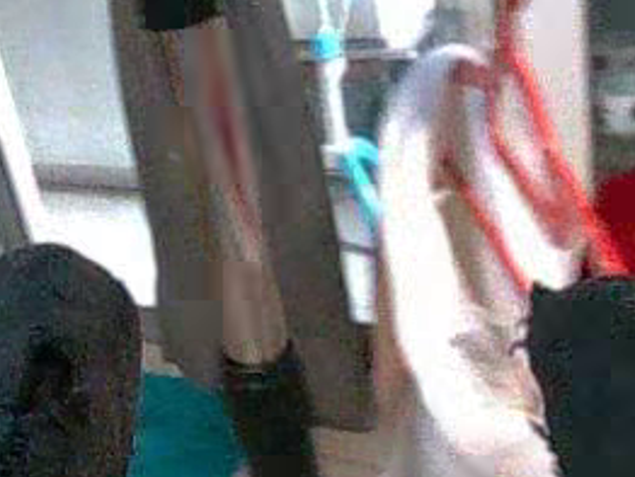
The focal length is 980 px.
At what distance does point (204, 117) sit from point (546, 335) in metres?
0.218

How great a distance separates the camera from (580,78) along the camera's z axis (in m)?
0.762

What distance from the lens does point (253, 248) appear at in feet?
1.085

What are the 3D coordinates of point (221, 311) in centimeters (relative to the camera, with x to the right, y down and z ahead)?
(-3.3, 2.5, 33.5)

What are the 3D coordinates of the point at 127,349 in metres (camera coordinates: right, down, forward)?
(-0.018, 0.011, 0.093)

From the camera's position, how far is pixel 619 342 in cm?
8.8

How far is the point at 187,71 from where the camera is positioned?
29.7cm

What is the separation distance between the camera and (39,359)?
0.247ft

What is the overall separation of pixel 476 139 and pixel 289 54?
2.586 ft

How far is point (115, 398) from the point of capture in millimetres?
84

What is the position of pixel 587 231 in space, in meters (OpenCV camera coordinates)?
(0.084, -0.002, 0.312)

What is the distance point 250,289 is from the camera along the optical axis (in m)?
0.333

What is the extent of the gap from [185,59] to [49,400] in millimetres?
232

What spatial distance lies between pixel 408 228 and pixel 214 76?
81mm

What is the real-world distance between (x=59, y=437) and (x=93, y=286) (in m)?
0.019

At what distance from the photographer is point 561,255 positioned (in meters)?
0.325

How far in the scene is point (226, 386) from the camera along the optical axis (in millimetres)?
351
